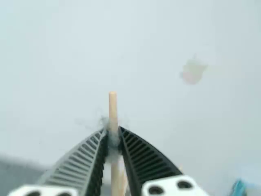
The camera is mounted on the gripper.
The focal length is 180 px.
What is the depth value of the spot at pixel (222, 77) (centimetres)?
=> ~46.1 cm
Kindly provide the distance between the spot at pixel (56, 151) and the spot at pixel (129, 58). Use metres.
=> ~0.307 m
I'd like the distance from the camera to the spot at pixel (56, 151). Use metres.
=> ~0.487 m
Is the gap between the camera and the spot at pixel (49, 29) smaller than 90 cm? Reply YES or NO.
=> YES
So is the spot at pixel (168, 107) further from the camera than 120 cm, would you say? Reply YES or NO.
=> NO
